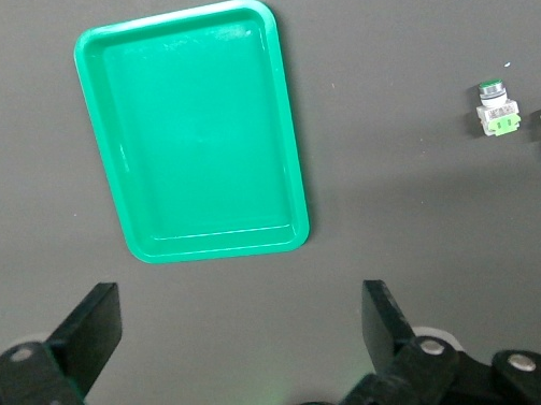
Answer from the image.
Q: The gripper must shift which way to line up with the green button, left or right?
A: right
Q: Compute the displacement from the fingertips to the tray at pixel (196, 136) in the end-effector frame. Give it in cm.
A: 8.9 to the left; 4.7 up; 40.8 forward
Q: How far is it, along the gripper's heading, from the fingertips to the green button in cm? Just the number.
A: 32.8
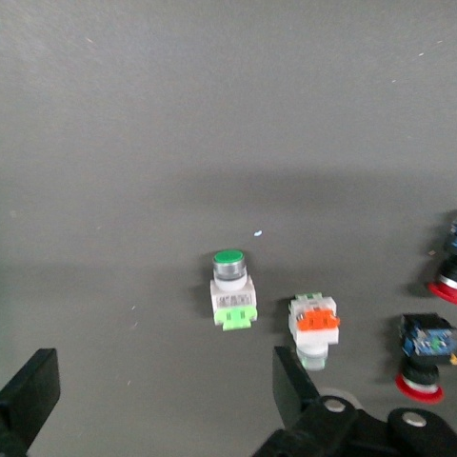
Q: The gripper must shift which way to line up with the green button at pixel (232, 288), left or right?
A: right
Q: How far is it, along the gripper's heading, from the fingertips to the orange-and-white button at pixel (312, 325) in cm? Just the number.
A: 14.6
